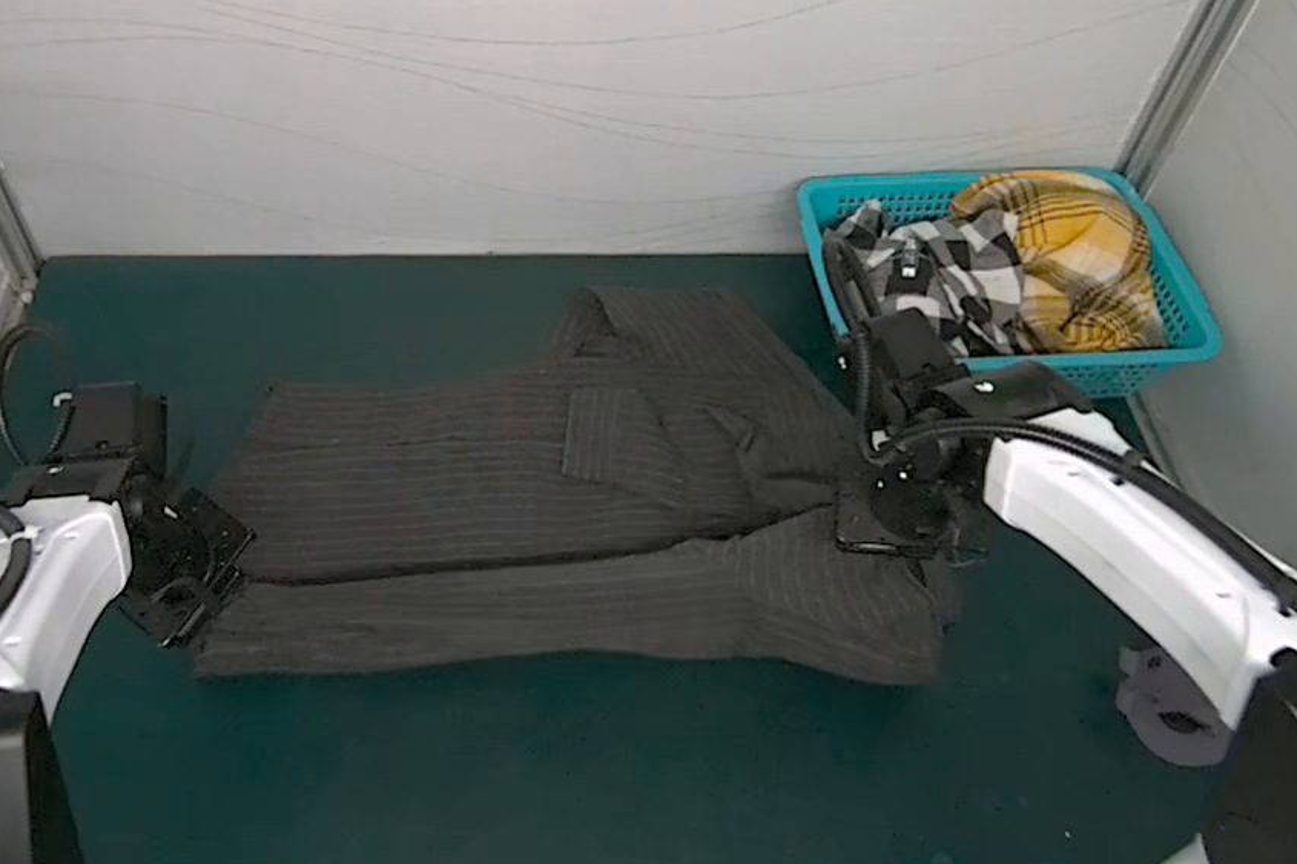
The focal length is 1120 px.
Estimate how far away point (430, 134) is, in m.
1.148
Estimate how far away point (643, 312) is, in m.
1.154
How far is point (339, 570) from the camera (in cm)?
100.3
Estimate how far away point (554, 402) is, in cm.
110.4
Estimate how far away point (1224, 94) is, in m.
1.080
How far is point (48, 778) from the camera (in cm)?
46.1
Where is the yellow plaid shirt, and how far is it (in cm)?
(1089, 283), 110.1 cm
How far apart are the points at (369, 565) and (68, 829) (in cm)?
52.8
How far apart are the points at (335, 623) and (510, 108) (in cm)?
53.9
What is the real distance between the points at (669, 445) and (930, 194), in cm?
41.1
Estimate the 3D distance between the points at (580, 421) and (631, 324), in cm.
12.8
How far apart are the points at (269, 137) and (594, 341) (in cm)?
39.3
